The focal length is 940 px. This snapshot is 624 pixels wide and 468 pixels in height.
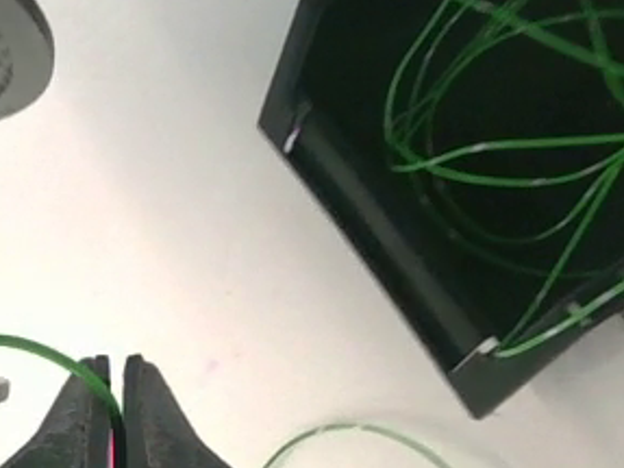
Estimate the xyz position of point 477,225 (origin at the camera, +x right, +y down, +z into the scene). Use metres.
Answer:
(0.050, -0.002, 0.312)

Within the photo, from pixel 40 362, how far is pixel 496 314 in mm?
185

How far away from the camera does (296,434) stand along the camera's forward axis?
329mm

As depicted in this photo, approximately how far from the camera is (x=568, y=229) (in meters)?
0.31

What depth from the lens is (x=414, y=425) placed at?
1.047ft

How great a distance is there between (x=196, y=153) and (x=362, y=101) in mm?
78

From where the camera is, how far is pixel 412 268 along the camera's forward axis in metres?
0.29

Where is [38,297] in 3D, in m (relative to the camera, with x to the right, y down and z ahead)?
(-0.112, 0.026, 0.370)

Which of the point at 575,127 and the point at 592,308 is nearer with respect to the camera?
the point at 592,308

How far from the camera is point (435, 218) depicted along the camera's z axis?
0.979ft

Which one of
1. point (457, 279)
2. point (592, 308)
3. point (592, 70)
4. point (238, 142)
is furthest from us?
point (238, 142)

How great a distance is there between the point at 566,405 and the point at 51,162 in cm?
21.5

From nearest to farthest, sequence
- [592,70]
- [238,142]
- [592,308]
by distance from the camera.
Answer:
[592,308] < [592,70] < [238,142]

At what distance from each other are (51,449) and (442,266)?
192 millimetres

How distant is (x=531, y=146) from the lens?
12.49 inches

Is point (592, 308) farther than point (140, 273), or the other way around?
point (140, 273)

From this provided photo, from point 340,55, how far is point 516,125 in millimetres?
65

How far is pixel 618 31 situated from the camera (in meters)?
0.31

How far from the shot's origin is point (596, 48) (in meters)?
0.29

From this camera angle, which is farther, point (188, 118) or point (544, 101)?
point (188, 118)

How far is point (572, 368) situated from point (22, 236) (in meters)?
0.21

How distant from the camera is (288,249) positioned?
343 mm

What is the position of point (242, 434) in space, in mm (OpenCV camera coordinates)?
(-26, 72, 335)
